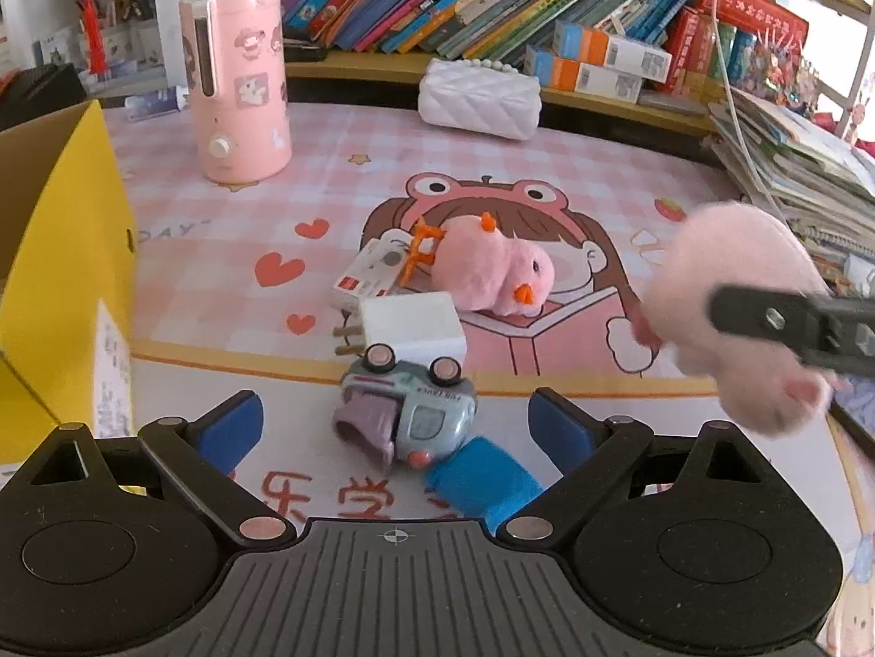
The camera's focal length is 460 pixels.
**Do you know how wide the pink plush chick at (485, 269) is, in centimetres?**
It measures about 4.6 cm.

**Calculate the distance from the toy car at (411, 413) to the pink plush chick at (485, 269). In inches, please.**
~3.9 in

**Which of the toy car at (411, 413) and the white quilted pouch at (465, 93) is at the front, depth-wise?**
The toy car is in front.

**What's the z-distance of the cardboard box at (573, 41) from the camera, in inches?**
About 17.6 in.

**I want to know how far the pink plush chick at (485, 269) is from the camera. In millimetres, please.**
Looks like 247 mm.

